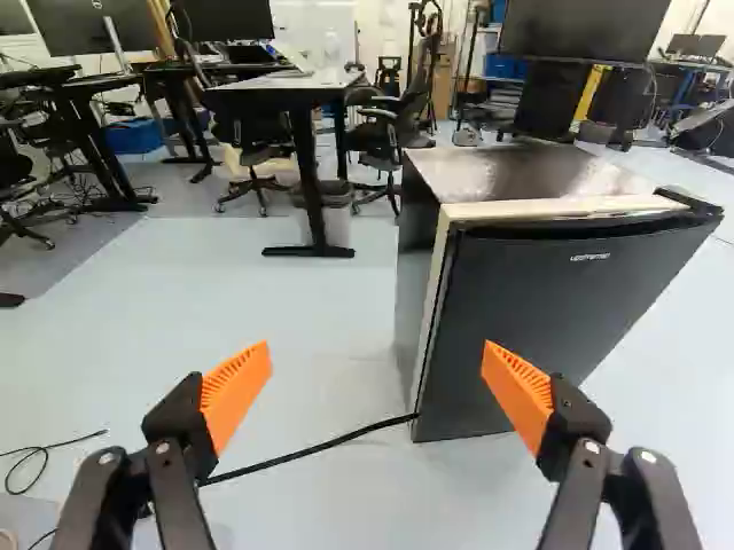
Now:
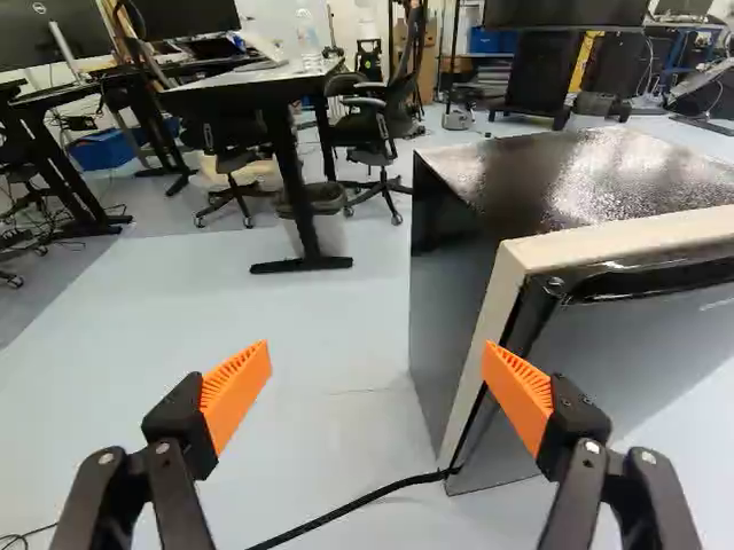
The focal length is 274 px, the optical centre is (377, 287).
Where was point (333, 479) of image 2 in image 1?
[317, 423]
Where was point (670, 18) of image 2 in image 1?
[680, 58]
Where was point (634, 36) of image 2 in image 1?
[637, 72]
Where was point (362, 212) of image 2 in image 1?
[368, 212]
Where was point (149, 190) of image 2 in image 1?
[175, 176]
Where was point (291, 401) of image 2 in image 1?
[288, 361]
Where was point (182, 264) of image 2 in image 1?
[201, 242]
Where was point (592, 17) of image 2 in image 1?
[600, 52]
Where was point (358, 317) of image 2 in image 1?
[353, 300]
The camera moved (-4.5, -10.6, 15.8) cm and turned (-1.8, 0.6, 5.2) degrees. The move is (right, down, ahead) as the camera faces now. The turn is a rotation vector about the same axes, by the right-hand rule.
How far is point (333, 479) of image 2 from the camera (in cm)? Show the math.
Same point in image 1: (317, 423)
Lens distortion: small
With the camera's turn undone = (317, 423) rotated by (1.8, -0.6, -5.2) degrees = (327, 418)
Shift in y = 418 - 479 = -61 px
Pixels from centre = 418 - 287 = 131 px
Depth = (focal length * move down - pixels from centre * move ahead) / shift = (274 * (-10.6) - 131 * 15.8) / (-61) = (-2904.4 - 2069.8) / (-61) = -4974.2 / (-61) = 81.5 cm
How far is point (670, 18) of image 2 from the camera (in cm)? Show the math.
Same point in image 1: (680, 58)
Lens distortion: too large to triangulate
Estimated depth: about 400.2 cm
